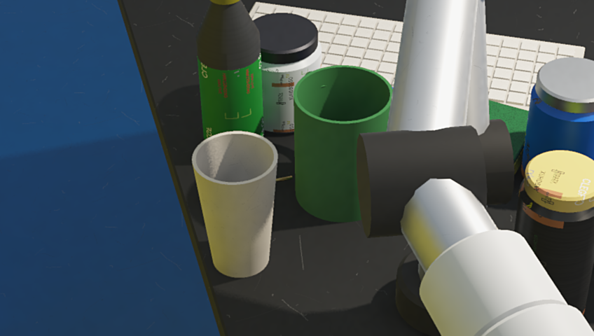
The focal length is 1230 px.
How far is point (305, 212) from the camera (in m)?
1.094
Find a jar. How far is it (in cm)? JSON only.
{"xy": [561, 110], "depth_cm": 104.2}
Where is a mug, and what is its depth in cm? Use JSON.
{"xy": [333, 139], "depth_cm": 102.6}
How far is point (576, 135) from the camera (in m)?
1.050
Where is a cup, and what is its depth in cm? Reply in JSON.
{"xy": [237, 202], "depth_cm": 96.7}
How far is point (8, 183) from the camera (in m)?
2.126
